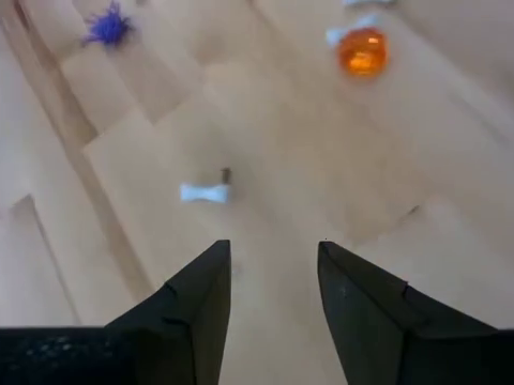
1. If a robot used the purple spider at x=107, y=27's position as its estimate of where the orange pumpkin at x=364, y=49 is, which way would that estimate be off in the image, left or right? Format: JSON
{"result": "left"}
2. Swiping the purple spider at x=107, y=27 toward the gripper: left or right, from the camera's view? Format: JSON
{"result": "right"}
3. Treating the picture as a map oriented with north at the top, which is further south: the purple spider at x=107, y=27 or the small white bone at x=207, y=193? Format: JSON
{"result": "the small white bone"}
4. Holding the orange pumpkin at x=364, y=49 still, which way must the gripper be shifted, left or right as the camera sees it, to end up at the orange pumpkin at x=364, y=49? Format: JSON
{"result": "right"}
